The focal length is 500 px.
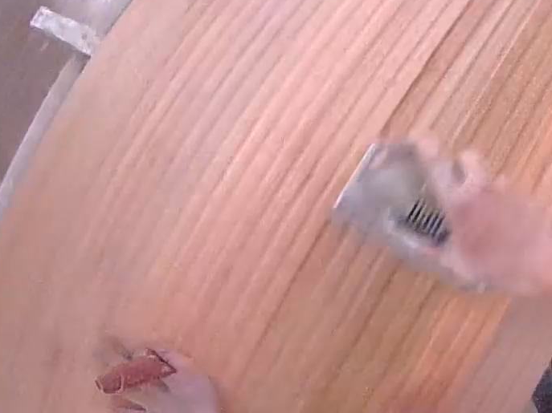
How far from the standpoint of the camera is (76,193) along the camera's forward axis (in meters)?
0.620

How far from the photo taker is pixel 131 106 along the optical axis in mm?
627

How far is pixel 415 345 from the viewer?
1.711ft

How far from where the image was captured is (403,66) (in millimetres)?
580

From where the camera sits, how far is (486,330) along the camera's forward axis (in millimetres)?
507

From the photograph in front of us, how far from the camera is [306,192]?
57.5 centimetres

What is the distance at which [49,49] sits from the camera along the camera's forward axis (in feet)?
5.064

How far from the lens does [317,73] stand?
599 mm

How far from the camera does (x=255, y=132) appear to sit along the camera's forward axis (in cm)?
59.9
